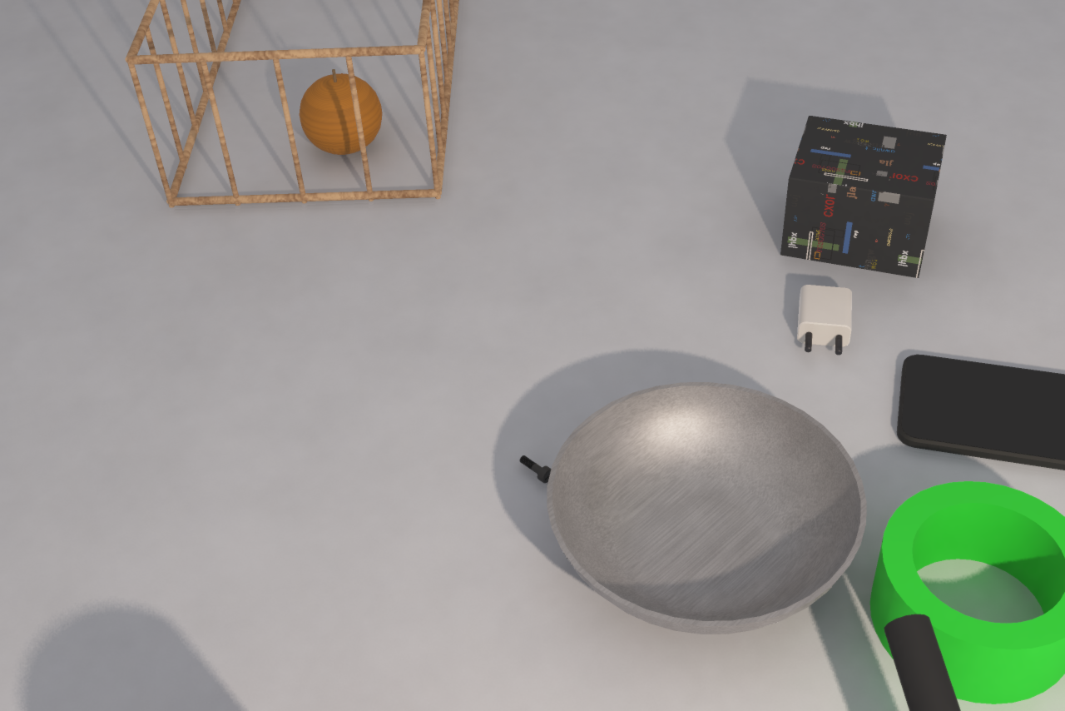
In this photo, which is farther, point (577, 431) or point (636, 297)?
point (636, 297)

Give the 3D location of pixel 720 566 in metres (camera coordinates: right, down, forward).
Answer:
(0.103, 0.116, 0.736)

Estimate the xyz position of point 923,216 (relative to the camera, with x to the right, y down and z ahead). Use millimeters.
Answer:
(255, -91, 873)

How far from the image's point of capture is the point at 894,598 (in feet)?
2.200

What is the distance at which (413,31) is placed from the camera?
117.6 cm

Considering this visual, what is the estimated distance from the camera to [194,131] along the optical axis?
1.064 m

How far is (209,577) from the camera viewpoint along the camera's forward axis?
75.1 centimetres

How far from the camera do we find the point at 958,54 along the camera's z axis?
3.639 feet

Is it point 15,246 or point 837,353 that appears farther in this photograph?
point 15,246

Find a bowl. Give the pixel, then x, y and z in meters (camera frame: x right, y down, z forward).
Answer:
[706,507], at (0.100, 0.087, 0.767)

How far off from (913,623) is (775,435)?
175 millimetres

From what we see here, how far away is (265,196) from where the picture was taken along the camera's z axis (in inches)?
39.27

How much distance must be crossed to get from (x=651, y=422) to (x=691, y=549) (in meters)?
0.081

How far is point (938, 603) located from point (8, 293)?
0.655m

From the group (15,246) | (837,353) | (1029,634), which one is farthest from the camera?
(15,246)

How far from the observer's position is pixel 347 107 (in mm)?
1003

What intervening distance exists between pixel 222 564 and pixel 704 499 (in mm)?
277

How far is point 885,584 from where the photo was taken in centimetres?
67.8
